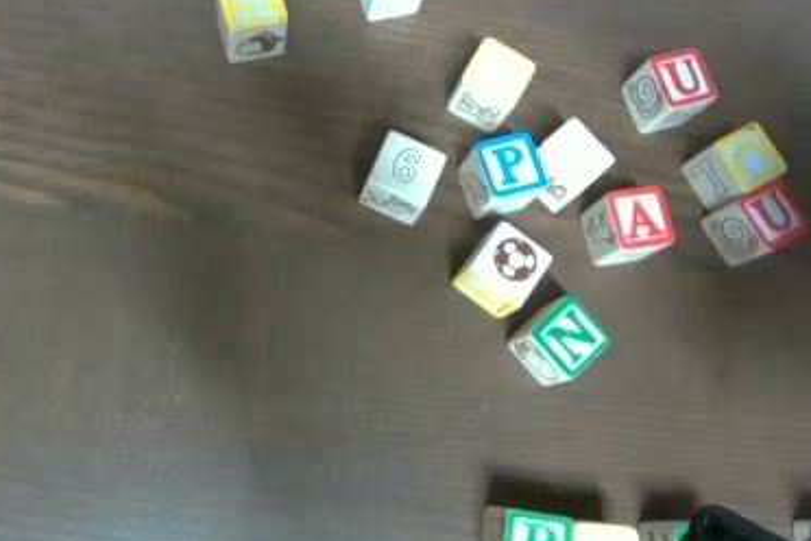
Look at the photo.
If someone who confuses left with right were asked to point at the object on the right here, which would they point at, the pale yellow-faced cube seen at [251, 14] or the green-lettered stray cube seen at [557, 343]?
=> the pale yellow-faced cube
Printed on a clear overhead transparency and flipped over, which side of the pale yellow-faced cube seen at [251, 14] would the green-lettered stray cube seen at [557, 343] show up on, left or right?
=> left
